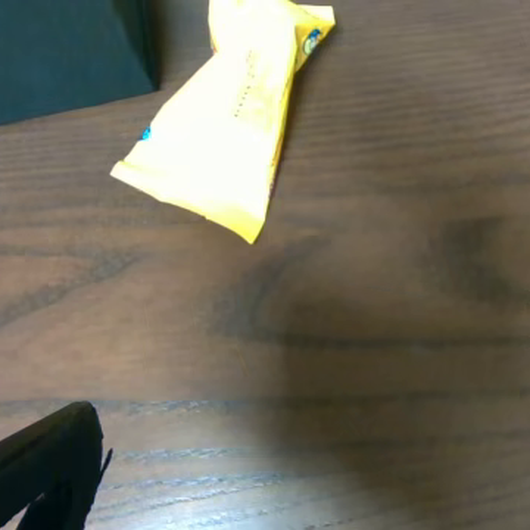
1. Please give the three-axis offset from the jaws to the yellow plastic sweet packet.
5.4 centimeters left, then 2.5 centimeters up, then 13.1 centimeters forward
